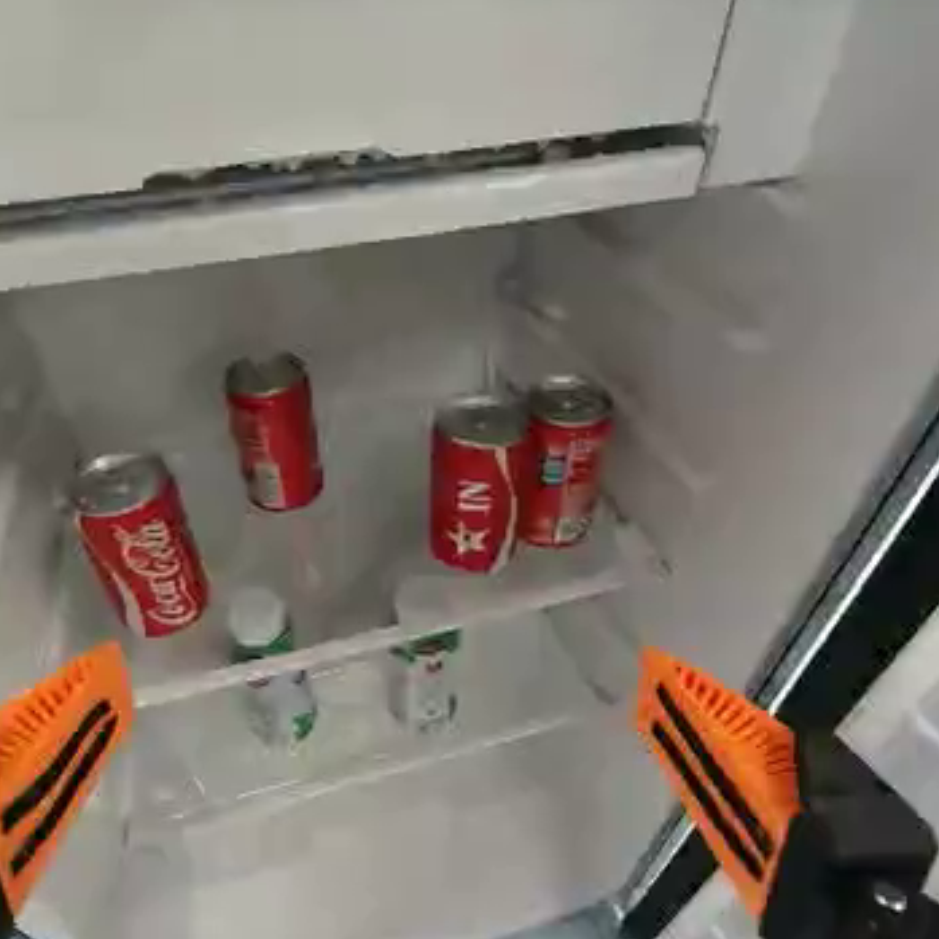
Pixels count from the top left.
the red can at [133, 528] est. width: 2.0 in
physical length of the red can at [133, 528]: 4.3 in
depth reading for the small bottle at [283, 703]: 19.6 in
